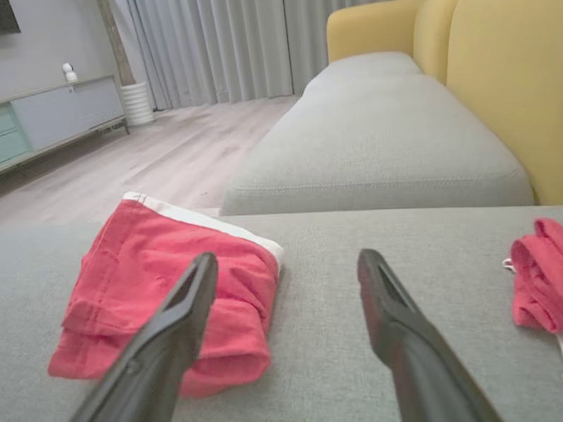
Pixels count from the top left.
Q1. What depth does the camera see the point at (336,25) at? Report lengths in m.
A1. It's 2.680 metres away.

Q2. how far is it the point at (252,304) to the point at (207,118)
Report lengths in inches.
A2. 128.9 inches or so.

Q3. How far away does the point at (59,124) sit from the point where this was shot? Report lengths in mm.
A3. Around 2430 millimetres.

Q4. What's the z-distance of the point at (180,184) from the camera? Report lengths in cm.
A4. The camera is 175.6 centimetres from the point at (180,184).

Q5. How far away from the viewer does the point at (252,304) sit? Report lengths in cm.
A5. 24.3 centimetres or so.

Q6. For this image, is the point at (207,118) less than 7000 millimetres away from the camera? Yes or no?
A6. yes

